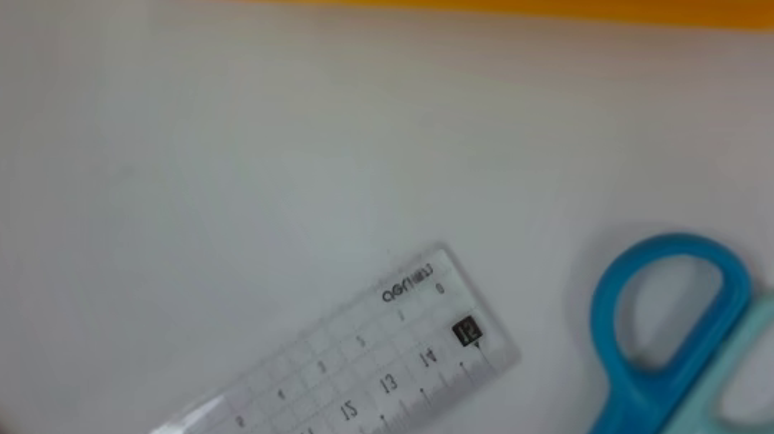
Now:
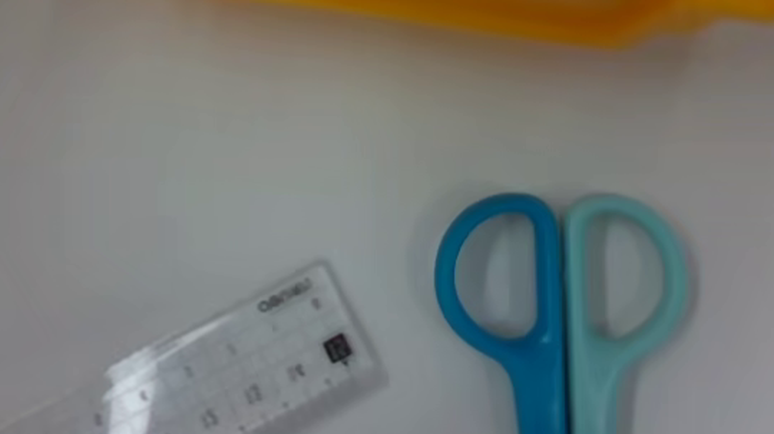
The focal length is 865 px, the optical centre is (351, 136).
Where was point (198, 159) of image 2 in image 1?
[304, 155]
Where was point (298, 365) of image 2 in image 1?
[430, 351]
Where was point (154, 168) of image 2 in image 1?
[261, 169]
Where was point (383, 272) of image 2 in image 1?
[505, 251]
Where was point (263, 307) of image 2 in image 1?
[386, 296]
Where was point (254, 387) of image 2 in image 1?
[388, 376]
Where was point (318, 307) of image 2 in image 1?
[443, 291]
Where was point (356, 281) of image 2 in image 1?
[478, 263]
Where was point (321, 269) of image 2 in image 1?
[442, 254]
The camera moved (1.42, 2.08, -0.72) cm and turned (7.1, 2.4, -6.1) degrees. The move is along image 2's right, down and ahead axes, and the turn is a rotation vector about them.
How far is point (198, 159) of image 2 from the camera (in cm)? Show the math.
Match in image 1: (304, 155)
Lens distortion: small
Without the rotation = (304, 155) rotated by (-7.1, -2.4, 6.1) degrees = (259, 256)
Parallax in y = 256 - 159 = 97 px
Pixels from centre = 256 - 136 = 120 px
Depth = (focal length · move down - pixels from centre · move ahead) / parallax = (865 · 2.08 - 120 · (-0.72)) / 97 = (1799.2 - (-86.4)) / 97 = 1885.6 / 97 = 19.4 cm
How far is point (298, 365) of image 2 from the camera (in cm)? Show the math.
Match in image 1: (430, 351)
Lens distortion: small
Without the rotation = (430, 351) rotated by (-7.1, -2.4, 6.1) degrees = (366, 474)
Parallax in y = 474 - 365 = 109 px
Pixels from centre = 474 - 136 = 338 px
Depth = (focal length · move down - pixels from centre · move ahead) / parallax = (865 · 2.08 - 338 · (-0.72)) / 109 = (1799.2 - (-243.36)) / 109 = 2042.56 / 109 = 18.7 cm
